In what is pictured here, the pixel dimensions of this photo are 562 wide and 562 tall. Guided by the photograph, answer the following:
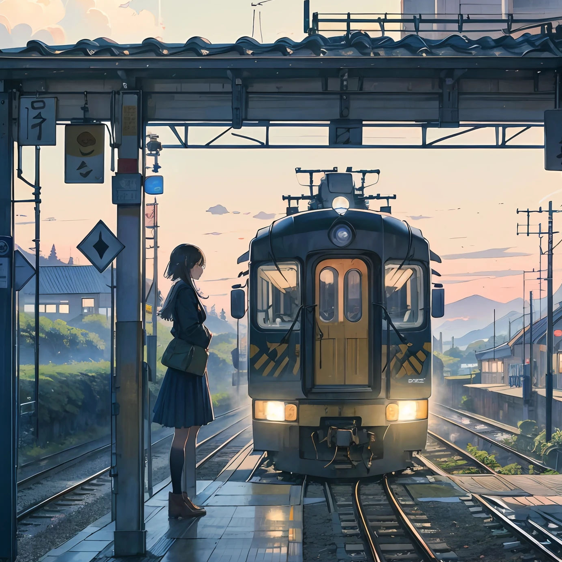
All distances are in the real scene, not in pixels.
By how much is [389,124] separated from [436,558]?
3995mm

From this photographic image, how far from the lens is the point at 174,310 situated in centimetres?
861

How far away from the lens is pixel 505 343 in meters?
63.8

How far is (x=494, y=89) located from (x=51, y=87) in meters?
4.14

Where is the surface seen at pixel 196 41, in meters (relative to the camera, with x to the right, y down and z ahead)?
(-0.76, -2.17, 8.06)

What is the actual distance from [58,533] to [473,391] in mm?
43185

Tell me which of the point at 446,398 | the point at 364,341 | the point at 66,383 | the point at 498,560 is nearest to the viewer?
the point at 498,560

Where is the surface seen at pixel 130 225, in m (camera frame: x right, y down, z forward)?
(-1.31, -0.48, 7.89)

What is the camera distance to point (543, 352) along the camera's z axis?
159 feet

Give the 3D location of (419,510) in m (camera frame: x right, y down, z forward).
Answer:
(1.57, 2.59, 10.26)

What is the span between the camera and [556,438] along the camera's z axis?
77.3 ft

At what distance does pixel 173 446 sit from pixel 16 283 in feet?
8.43

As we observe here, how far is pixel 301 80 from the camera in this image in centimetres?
837

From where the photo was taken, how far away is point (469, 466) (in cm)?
1625

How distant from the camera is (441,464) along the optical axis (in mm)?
16801

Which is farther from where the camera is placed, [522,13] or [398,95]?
[522,13]

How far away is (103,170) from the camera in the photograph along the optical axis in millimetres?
7911

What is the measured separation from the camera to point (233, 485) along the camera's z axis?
37.8 feet

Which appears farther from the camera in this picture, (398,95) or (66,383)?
(66,383)

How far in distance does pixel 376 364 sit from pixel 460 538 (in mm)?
3199

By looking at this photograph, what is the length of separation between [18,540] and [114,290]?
4311 mm

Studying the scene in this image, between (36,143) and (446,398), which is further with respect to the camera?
(446,398)

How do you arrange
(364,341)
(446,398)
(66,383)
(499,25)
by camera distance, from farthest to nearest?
(446,398), (499,25), (66,383), (364,341)
